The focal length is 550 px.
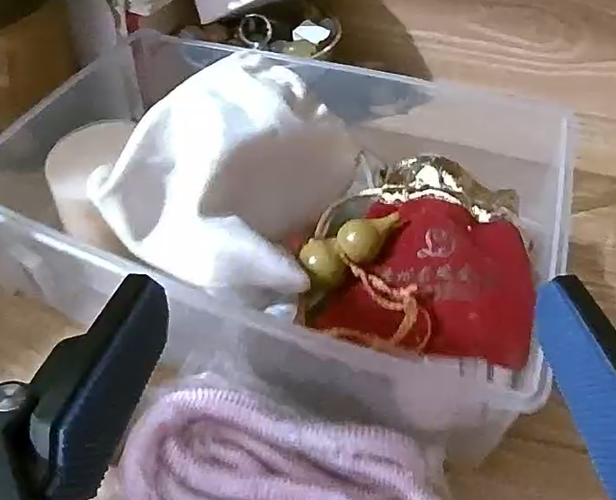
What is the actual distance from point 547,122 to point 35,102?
0.295m

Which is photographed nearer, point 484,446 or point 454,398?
point 454,398

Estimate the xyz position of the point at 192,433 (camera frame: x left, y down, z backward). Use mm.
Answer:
(43, 70, -199)

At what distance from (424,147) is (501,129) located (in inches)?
1.75

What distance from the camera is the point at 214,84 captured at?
0.209 meters

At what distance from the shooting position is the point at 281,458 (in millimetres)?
196

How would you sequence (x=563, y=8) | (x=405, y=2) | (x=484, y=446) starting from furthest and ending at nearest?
(x=405, y=2) → (x=563, y=8) → (x=484, y=446)

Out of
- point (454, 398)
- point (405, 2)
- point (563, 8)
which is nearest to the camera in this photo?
point (454, 398)

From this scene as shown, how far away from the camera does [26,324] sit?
261 mm

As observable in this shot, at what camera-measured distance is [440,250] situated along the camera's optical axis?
0.631 ft

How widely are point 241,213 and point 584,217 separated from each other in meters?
0.204

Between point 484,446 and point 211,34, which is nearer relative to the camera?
point 484,446

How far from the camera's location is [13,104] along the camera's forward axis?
0.271 meters

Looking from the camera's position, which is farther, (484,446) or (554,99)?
(554,99)

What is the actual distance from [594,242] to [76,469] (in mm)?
284

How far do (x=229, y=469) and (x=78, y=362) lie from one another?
0.125m

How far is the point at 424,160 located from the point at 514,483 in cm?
14.0

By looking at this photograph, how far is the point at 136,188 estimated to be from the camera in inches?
8.01

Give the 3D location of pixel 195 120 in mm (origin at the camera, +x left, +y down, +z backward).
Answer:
(42, -47, -201)

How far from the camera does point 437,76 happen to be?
0.381 meters

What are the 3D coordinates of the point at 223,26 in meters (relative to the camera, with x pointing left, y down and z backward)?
(0.056, -0.140, -0.331)

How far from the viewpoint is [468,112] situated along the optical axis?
260 millimetres

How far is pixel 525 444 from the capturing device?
0.683 ft
